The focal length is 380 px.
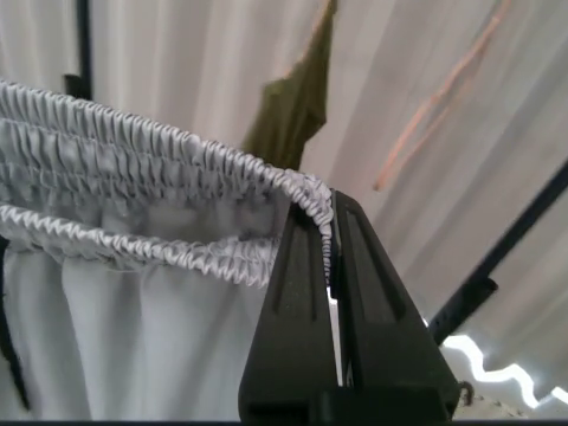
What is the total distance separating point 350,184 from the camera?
121.9 centimetres

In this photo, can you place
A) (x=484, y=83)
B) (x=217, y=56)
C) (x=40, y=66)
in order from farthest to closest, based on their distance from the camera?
(x=40, y=66) → (x=217, y=56) → (x=484, y=83)

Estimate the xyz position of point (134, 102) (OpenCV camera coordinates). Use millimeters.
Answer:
(-540, -399, 1387)

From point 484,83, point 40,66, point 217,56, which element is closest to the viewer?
point 484,83

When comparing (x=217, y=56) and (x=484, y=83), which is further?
(x=217, y=56)

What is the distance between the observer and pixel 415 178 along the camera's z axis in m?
1.126

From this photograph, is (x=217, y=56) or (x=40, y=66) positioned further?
(x=40, y=66)

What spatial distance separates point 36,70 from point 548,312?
1.996m

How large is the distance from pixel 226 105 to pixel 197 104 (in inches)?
4.59

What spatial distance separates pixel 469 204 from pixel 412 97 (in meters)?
0.357

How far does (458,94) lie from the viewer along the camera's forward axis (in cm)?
97.1

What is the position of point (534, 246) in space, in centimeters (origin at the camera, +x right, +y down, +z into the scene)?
(72.8, 9.8, 109.3)

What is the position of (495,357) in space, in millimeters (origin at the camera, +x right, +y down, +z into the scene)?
(739, 508, 1316)

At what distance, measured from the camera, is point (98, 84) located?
4.600 feet

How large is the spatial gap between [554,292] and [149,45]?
148.3cm

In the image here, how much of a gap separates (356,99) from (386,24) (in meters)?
0.207

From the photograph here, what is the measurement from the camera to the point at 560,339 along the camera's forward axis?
119.4 cm

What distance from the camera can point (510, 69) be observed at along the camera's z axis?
90.1cm

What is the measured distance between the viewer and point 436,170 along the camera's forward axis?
1.093 meters

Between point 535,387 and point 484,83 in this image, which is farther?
point 535,387

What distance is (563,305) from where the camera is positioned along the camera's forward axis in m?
1.134

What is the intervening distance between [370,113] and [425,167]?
0.222 metres

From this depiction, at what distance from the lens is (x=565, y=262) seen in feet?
3.511
